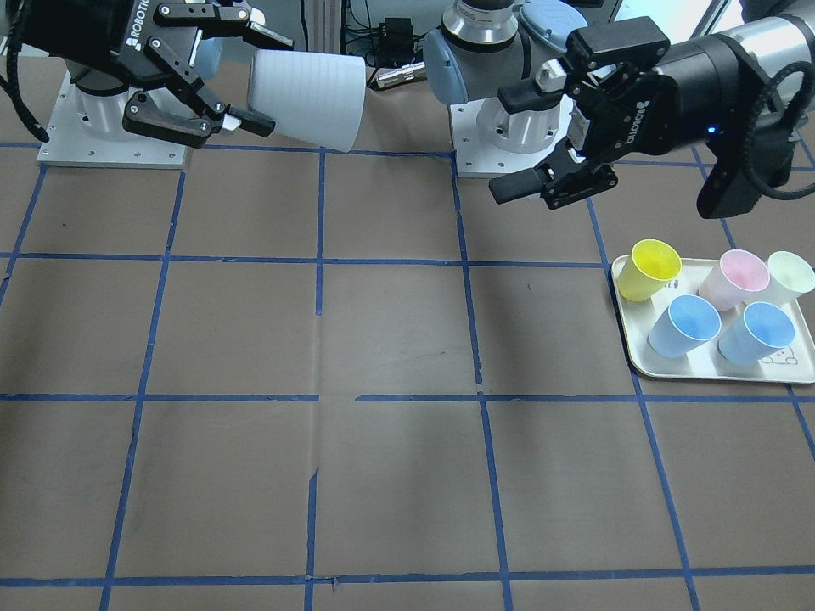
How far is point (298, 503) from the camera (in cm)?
77.7
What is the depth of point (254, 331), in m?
0.90
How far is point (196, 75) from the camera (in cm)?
42.5
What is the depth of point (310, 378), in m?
0.86
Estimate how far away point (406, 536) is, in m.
0.76
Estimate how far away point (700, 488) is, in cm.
81.1
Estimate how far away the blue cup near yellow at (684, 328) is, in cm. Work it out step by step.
Endpoints: (662, 355), (706, 302)
True size ≈ 9.9 cm
Apparent size = sqrt((706 - 662)^2 + (355 - 302)^2) = 69 px
Focal length ≈ 590 px
Distance = focal length * true size / apparent size = 590 * 9.9 / 69 = 84.7 cm
